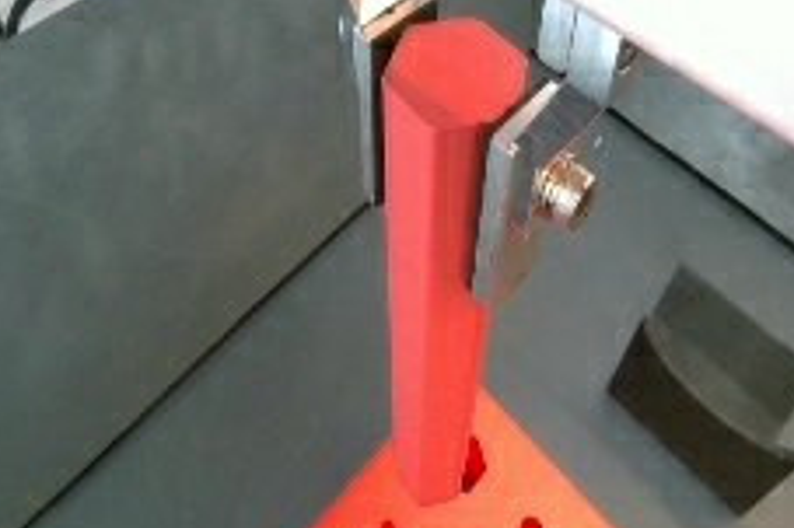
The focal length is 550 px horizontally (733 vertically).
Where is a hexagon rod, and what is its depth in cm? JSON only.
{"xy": [438, 267], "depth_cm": 14.2}
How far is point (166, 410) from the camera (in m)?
0.427
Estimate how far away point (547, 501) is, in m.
0.354
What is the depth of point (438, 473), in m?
0.228
